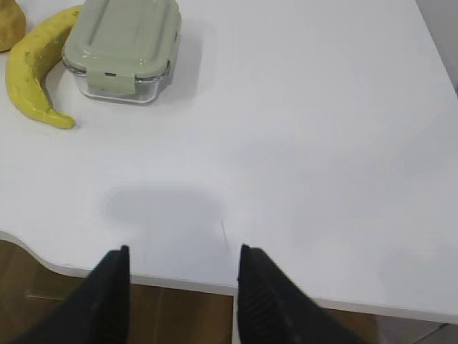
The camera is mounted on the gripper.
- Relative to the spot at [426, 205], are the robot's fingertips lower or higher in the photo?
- Lower
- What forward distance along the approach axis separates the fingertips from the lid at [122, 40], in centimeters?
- Approximately 30.8 centimeters
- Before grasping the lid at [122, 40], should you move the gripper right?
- No
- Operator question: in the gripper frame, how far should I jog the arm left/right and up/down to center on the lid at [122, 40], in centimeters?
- 5.0 centimeters to the left and 3.8 centimeters up
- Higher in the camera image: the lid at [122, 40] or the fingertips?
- The lid at [122, 40]
